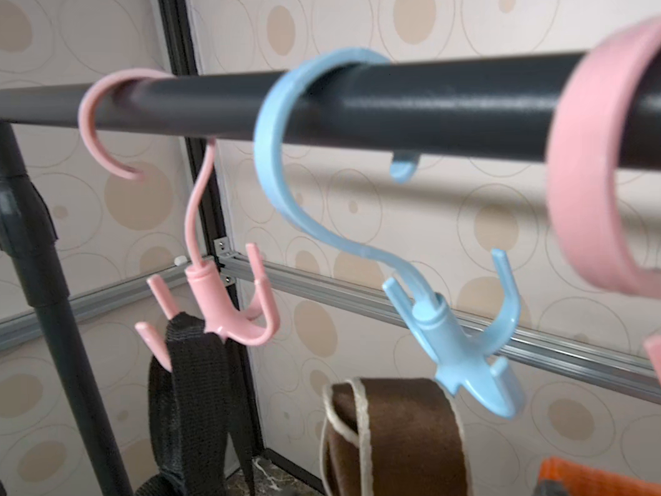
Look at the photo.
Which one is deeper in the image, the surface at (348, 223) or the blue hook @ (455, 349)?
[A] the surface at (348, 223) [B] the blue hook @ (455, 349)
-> [A]
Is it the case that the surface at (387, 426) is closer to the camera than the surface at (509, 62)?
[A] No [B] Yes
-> [A]
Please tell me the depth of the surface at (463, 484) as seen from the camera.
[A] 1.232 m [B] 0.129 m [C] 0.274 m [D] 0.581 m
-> [B]
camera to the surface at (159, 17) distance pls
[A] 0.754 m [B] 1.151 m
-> [A]
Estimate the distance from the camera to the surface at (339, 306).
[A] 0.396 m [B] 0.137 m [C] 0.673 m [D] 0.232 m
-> [C]
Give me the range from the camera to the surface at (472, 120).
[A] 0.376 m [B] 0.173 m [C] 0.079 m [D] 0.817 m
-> [C]
